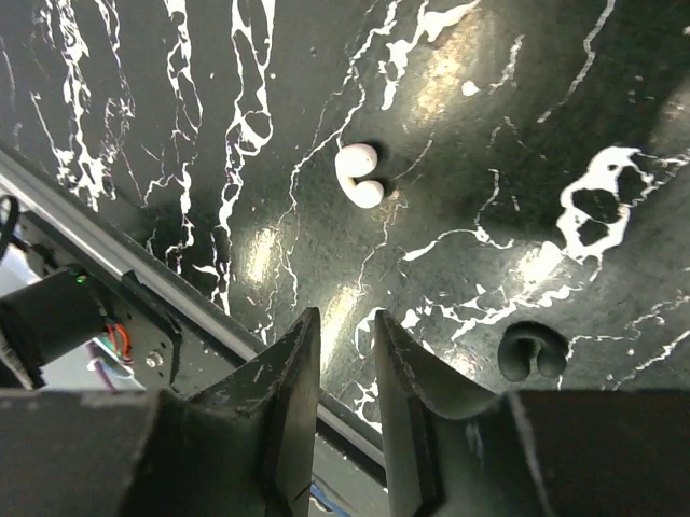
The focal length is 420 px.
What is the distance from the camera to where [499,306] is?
0.185 meters

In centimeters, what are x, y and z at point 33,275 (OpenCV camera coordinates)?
(-32.3, 1.2, 42.7)

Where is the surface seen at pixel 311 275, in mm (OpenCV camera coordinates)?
(-21, 7, 236)

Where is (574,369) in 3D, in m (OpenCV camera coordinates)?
(0.096, 0.046, 0.180)

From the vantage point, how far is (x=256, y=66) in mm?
198

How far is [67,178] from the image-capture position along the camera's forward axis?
0.327 metres

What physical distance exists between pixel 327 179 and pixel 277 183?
3.1 centimetres

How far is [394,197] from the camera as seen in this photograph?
0.190 m

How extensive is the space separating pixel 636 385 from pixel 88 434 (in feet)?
0.643

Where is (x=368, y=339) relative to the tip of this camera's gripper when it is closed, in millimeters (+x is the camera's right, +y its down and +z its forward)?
(12, 23, 85)

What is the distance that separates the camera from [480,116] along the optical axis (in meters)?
0.158

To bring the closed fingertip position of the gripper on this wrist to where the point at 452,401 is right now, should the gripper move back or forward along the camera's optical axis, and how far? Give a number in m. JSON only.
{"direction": "back", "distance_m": 0.077}

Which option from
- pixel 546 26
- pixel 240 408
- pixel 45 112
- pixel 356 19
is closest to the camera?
pixel 240 408

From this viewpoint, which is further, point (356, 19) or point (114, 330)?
point (114, 330)

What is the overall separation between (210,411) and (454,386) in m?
0.053

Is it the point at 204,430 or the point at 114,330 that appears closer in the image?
the point at 204,430

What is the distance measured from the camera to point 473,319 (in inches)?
7.66

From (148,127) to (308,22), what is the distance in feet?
0.434

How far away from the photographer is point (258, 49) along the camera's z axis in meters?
0.194

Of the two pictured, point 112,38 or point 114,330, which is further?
point 114,330

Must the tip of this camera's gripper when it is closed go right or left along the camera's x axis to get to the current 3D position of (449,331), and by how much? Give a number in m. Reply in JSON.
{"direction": "right", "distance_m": 0.050}

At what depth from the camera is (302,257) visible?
234mm

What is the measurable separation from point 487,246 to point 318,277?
0.095 m

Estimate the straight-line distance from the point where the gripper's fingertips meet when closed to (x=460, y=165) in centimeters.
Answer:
7.7

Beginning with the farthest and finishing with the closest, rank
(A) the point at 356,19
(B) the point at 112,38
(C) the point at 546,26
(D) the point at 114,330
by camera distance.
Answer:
(D) the point at 114,330 → (B) the point at 112,38 → (A) the point at 356,19 → (C) the point at 546,26

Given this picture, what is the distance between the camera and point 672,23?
0.397 feet

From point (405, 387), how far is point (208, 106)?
198 millimetres
